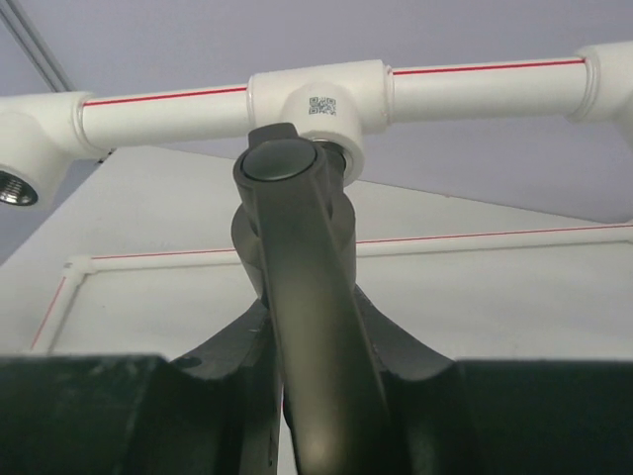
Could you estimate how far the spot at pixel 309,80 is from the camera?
~17.2 centimeters
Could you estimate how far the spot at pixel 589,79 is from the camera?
~16.9 centimeters
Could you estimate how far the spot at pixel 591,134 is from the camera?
~48.7 centimeters
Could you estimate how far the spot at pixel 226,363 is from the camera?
~7.2 centimeters
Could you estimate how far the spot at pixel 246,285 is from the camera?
~57.6 centimeters
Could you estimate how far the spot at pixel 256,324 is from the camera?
~9.8 centimeters
